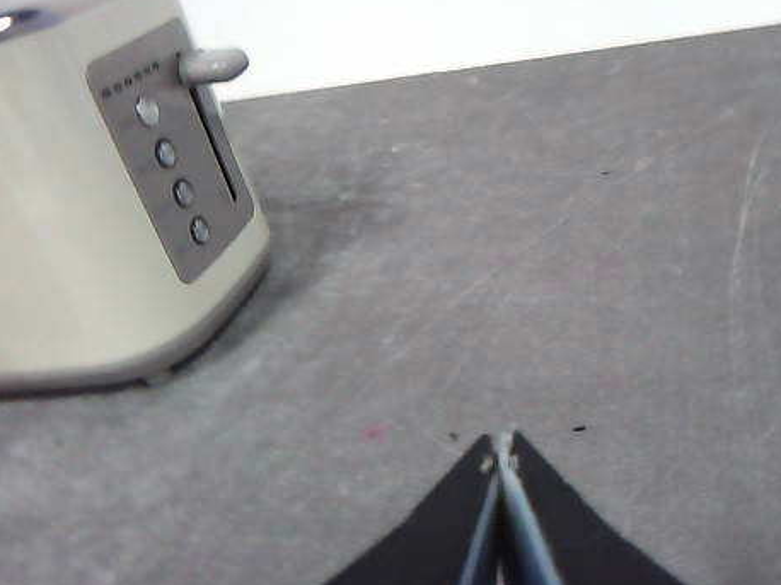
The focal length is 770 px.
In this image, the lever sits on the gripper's left.
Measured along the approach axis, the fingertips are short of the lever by 28.3 centimeters.
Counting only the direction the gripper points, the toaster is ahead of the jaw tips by 22.7 centimeters.
